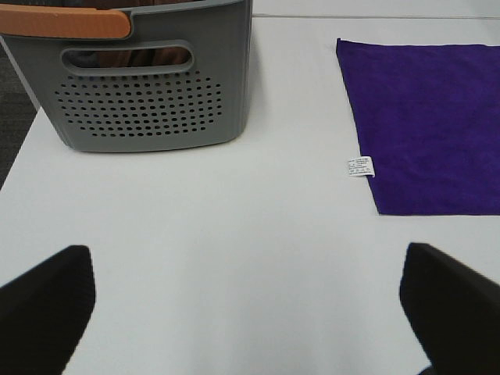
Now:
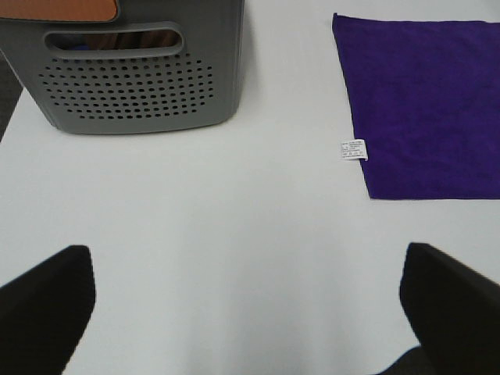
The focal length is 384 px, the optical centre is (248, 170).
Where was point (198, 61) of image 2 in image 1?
[208, 78]
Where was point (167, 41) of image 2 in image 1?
[179, 58]
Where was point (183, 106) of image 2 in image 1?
[193, 124]
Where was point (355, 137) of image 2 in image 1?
[362, 154]
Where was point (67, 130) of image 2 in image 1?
[80, 148]
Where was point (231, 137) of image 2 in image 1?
[239, 154]
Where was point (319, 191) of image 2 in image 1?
[327, 206]
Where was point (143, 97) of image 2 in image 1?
[154, 114]
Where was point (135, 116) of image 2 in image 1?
[146, 134]
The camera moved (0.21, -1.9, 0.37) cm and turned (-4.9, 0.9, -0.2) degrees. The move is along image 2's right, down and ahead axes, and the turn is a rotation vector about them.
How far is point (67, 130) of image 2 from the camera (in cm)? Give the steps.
Match in image 1: (80, 148)
Lens distortion: small
Without the rotation = (80, 148) rotated by (4.9, -0.9, 0.2) degrees = (71, 114)
Parallax in y = 114 - 130 = -16 px
Pixels from centre = 114 - 170 = -56 px
Depth = (focal length · move down - pixels from centre · move ahead) / parallax = (384 · (-1.9) - (-56) · 0.37) / (-16) = (-729.6 - (-20.72)) / (-16) = -708.88 / (-16) = 44.3 cm
